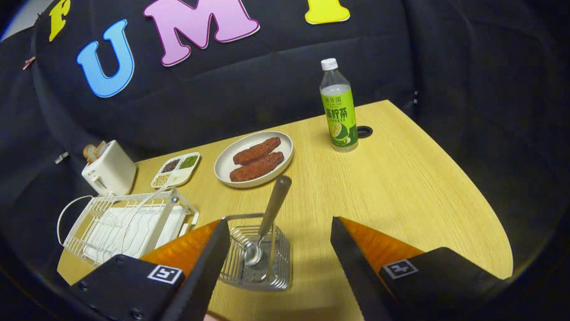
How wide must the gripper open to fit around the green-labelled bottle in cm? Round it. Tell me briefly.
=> Looks like 6 cm.
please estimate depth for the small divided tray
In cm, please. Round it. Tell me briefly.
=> Close to 56 cm.
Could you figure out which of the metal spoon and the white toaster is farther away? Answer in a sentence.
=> The white toaster is further.
